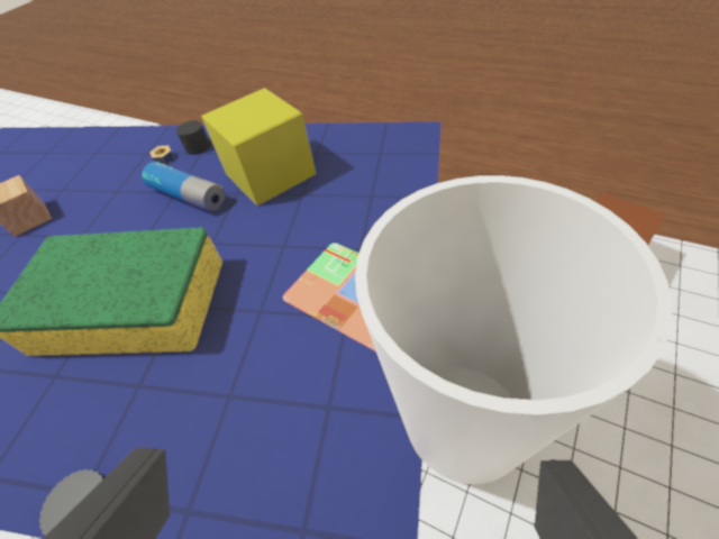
the cube at (261, 145) / the battery at (183, 186) distance (millimeters) = 71
farther one between the cube at (261, 145) and the nut at (162, 155) = nut
the sponge at (112, 293) depth value (millimeters) = 230
